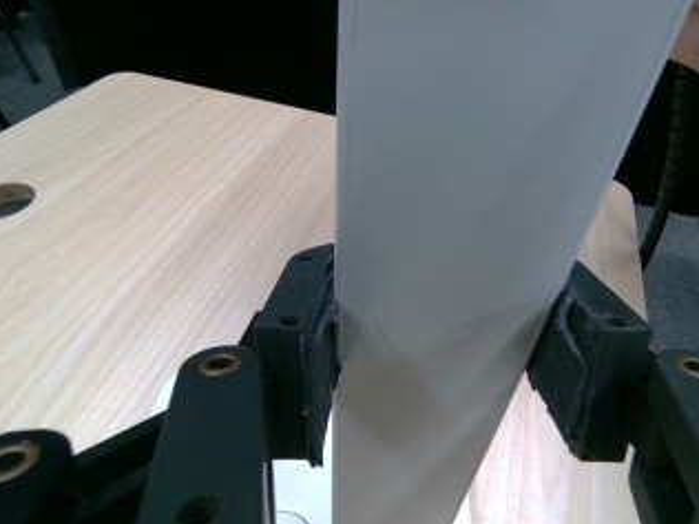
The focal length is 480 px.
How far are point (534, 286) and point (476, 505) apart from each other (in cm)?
20.9

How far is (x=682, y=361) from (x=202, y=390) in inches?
2.71

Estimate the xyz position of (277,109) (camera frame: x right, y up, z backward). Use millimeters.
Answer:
(-78, 169, -539)

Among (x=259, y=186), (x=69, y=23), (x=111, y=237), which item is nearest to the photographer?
(x=111, y=237)

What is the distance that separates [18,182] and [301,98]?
869mm

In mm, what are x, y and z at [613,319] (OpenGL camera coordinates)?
(43, -9, -75)

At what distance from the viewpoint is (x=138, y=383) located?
0.970 feet

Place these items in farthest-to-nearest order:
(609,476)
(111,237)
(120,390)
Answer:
(111,237), (120,390), (609,476)

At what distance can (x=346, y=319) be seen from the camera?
88 mm

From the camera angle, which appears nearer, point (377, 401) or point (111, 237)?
point (377, 401)

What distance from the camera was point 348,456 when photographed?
0.120 metres

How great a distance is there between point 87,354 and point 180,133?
0.264 m

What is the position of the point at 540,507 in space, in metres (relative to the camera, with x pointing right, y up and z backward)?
(0.101, -0.130, -0.244)

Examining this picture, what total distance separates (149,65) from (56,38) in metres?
0.302

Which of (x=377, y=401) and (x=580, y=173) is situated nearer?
(x=580, y=173)

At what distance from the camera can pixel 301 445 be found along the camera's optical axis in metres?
0.080

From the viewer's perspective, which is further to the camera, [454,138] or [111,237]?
[111,237]

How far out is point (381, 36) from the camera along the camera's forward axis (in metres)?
0.058

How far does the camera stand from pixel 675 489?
0.207 feet

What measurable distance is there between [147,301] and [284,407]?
0.292m

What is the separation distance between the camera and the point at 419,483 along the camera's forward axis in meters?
0.128

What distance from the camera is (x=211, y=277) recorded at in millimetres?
357

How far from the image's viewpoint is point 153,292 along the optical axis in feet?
1.136
